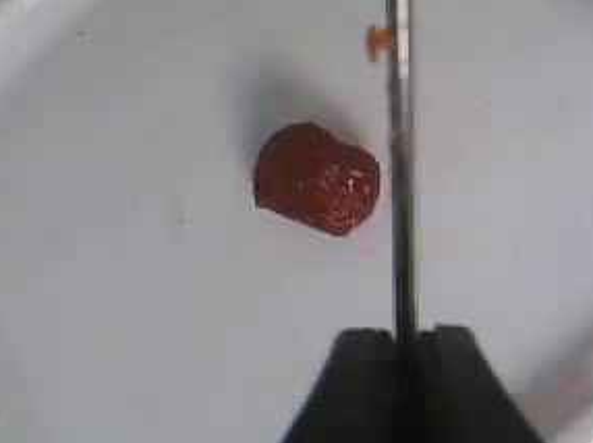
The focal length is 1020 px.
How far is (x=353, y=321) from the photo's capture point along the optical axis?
23.9cm

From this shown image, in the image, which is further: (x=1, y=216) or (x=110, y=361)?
(x=1, y=216)

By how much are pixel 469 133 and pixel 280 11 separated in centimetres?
6.1

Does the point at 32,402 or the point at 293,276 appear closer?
the point at 293,276

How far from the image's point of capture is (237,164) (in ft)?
0.846

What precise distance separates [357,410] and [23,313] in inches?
7.58

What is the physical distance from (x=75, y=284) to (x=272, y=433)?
0.066 meters

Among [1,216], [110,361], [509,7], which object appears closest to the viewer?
[509,7]

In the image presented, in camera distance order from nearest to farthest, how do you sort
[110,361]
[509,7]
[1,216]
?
[509,7] < [110,361] < [1,216]

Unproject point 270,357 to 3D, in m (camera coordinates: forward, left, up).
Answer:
(0.246, 0.006, -0.032)

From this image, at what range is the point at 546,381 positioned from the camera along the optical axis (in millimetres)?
219

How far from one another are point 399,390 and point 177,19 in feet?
0.613

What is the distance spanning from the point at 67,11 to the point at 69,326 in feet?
0.282

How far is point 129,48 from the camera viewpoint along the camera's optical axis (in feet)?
0.908

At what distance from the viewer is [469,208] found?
0.762 feet

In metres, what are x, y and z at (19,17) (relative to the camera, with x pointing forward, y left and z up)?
(0.287, 0.076, 0.057)

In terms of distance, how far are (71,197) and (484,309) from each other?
0.114m

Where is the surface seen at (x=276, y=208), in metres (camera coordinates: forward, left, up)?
(0.241, 0.005, 0.003)

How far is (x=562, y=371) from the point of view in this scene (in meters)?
0.218

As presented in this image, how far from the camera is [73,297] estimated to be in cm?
27.0

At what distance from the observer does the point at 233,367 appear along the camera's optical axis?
24.9 cm

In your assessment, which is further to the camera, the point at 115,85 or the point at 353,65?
the point at 115,85

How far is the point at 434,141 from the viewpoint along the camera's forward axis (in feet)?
0.781
